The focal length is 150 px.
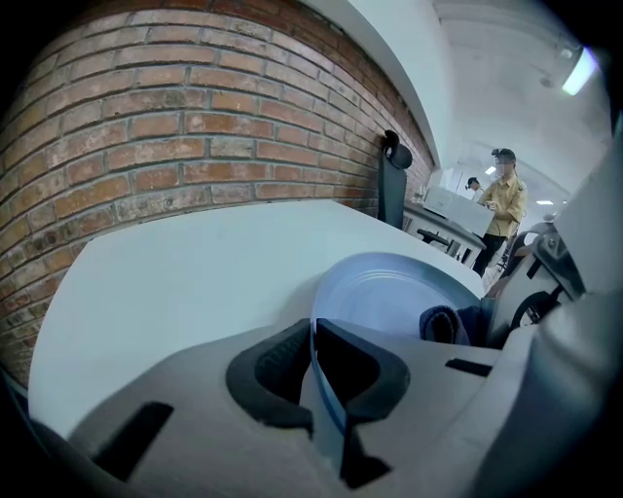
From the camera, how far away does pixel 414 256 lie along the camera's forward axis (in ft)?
0.993

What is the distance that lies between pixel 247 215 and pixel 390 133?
30.41 inches

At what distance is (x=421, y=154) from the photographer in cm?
121.2

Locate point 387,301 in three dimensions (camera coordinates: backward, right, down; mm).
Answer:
(-173, 100, 70)

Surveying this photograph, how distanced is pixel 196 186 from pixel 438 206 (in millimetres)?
1669

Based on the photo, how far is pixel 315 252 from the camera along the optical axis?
254mm

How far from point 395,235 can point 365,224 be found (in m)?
0.095

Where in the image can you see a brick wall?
[176,126]

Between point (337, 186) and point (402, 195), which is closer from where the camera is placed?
point (337, 186)

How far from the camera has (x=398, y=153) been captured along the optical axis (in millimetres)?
647

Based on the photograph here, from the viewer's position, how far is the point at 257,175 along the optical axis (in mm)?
385

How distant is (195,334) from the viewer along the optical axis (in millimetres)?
103

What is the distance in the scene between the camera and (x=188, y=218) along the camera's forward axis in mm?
288

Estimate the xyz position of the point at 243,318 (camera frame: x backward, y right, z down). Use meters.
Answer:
(-0.131, -0.067, 0.071)

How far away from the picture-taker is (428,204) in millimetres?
1139

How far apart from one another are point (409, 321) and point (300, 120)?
1.823 ft

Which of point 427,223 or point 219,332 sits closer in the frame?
point 219,332

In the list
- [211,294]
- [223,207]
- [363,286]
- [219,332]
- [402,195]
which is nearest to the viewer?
[219,332]
